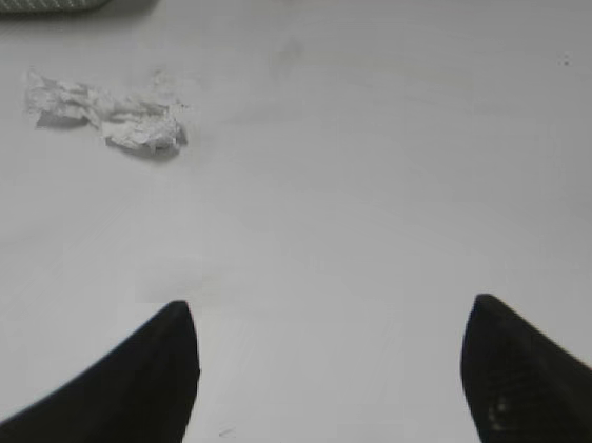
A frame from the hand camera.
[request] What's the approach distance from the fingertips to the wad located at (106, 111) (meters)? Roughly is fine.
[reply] 0.29 m.
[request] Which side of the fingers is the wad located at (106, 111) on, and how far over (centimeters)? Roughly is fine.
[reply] Left by 16 cm.
